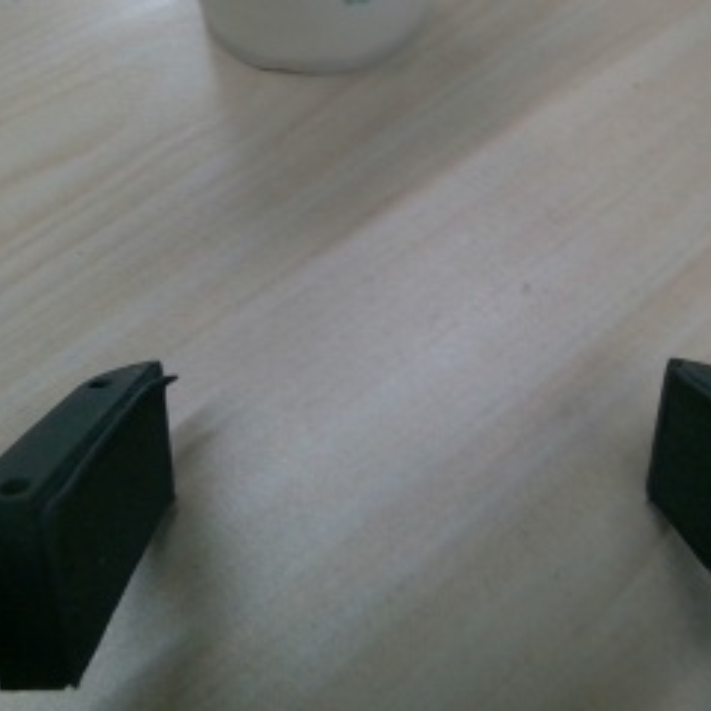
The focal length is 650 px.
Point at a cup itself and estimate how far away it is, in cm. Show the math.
Pixel: (291, 37)
Edge pixels: (214, 37), (407, 37)
Apparent size = 407 - 214 = 193 px
Actual size ≈ 4.3 cm
Depth = focal length · actual size / apparent size = 650 · 4.3 / 193 = 14.5 cm
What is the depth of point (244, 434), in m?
0.108
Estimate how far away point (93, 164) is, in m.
0.130
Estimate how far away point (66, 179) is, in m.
0.129
